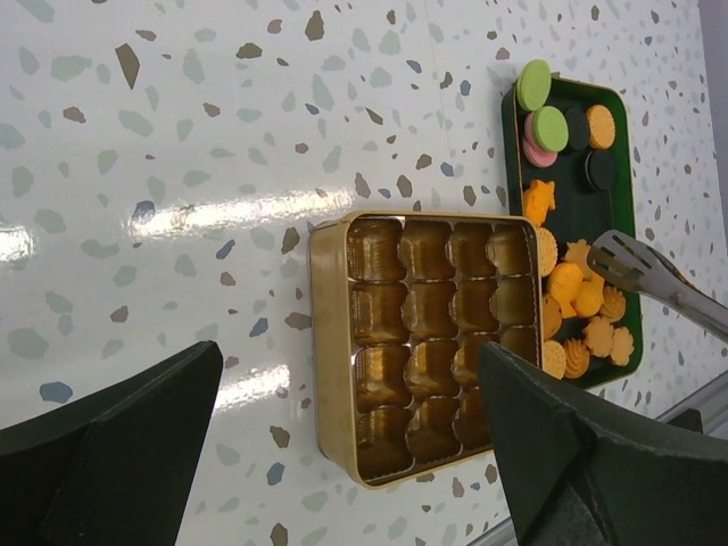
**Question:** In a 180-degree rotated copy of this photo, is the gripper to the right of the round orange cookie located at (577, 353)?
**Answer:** yes

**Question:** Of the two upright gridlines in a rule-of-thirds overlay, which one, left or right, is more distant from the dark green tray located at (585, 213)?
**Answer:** left

